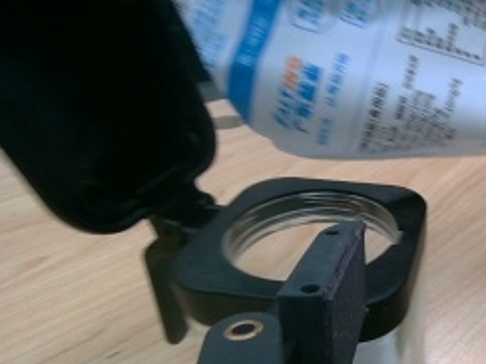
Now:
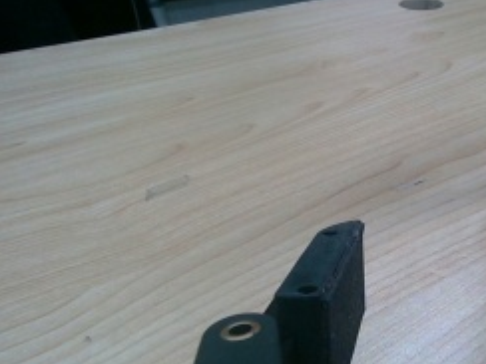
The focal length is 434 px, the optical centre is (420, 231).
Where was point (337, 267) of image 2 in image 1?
on the gripper
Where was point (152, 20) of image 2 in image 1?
out of view
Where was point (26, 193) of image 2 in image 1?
out of view
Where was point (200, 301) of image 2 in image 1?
out of view
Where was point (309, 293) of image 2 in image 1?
on the gripper
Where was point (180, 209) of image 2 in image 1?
out of view
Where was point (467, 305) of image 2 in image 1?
out of view
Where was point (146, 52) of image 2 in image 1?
out of view
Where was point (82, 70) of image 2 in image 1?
out of view
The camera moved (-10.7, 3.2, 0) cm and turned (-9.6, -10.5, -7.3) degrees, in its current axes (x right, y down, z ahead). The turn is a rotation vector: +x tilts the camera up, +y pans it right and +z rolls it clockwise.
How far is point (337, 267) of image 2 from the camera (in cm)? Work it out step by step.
Match in image 1: it moves with the camera, so can't triangulate
Depth by eye ≈ 8.1 cm
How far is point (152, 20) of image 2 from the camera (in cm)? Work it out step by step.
Match in image 1: out of view, so can't triangulate
Depth by eye ≈ 134.7 cm
